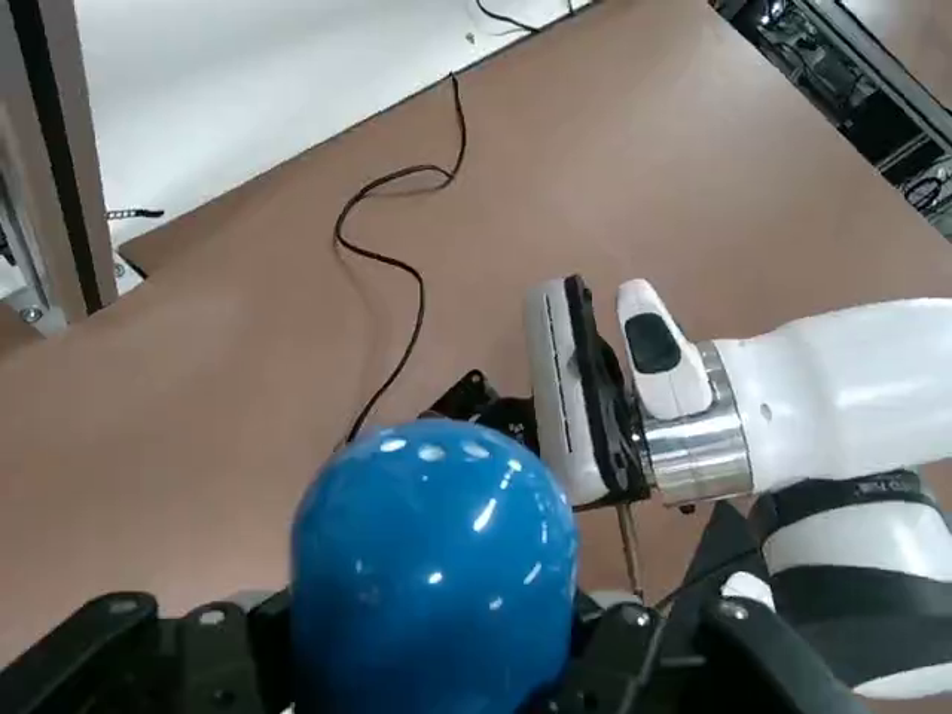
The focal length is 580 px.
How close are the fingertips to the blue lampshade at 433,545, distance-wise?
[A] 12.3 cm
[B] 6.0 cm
[B]

